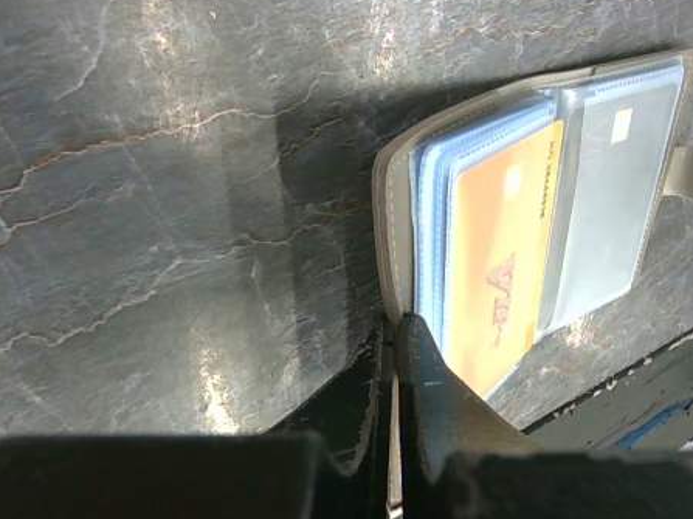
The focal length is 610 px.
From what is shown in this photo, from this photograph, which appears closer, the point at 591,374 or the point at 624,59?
the point at 624,59

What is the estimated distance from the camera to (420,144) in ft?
0.444

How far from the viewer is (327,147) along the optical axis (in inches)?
5.76

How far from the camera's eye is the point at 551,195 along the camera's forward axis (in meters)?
0.176

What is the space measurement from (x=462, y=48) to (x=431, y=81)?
0.012 metres

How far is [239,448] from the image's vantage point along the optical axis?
35 mm

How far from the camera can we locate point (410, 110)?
155 millimetres

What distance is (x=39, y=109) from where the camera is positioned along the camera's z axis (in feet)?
0.364

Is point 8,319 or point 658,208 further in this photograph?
point 658,208

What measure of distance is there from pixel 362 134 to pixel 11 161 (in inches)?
2.93

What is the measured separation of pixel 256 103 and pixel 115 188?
0.034 m

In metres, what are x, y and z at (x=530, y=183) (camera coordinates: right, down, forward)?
(0.051, -0.021, 0.165)

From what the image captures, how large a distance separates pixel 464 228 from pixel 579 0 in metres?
0.082

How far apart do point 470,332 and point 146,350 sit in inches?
3.28

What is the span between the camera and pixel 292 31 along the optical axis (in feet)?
0.423

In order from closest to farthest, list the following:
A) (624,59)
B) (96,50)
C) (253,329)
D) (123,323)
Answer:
(96,50) → (123,323) → (253,329) → (624,59)

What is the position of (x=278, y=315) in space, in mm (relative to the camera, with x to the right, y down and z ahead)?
(-17, 14, 161)

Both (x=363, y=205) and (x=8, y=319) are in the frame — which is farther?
(x=363, y=205)

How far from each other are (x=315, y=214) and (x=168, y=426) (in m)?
0.065

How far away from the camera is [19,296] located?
0.406ft

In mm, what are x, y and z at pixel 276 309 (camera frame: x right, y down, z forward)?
(-18, 13, 159)

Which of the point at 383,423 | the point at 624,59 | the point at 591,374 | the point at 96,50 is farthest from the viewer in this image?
the point at 591,374

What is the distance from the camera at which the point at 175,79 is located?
121 mm
